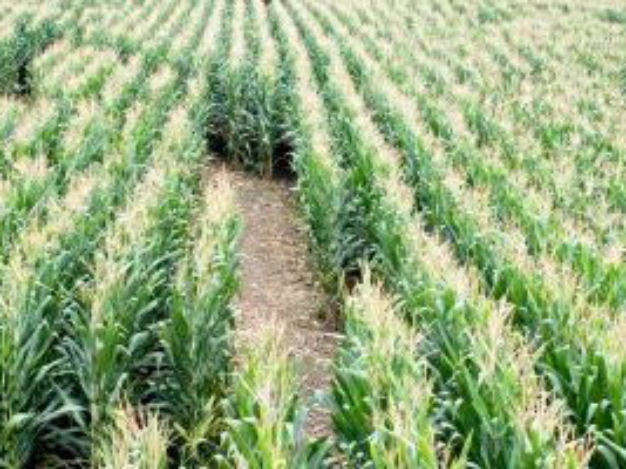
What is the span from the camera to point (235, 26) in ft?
87.1

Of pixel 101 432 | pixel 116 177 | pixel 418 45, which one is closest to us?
pixel 101 432

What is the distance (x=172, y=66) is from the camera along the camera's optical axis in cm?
1852

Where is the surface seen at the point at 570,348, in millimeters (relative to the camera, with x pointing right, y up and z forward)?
(1324, -583, 4963)

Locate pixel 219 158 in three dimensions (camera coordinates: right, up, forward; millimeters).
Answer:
(-1492, 1219, 15954)

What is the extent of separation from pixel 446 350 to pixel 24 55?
17.4 m

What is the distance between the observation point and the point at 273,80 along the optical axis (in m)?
16.1

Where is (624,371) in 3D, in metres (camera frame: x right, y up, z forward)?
(1.41, -0.62, 4.36)

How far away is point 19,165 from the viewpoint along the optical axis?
9.09 m

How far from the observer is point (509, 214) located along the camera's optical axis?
811 centimetres

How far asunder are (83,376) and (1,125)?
723 centimetres

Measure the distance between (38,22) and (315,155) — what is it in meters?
14.6

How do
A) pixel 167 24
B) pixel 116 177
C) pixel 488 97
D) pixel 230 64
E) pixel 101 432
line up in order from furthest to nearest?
pixel 167 24 > pixel 230 64 > pixel 488 97 > pixel 116 177 > pixel 101 432

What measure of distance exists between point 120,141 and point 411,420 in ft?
27.4

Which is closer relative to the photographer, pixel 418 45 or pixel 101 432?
pixel 101 432

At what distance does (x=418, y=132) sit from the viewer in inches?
453

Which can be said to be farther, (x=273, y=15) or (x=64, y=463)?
(x=273, y=15)

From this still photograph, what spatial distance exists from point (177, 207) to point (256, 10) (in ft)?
87.1

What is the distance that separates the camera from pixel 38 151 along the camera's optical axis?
11.0m

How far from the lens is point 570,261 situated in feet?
20.8

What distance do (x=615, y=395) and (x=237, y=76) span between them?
12921 mm

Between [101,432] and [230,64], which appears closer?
[101,432]

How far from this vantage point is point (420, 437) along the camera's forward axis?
144 inches
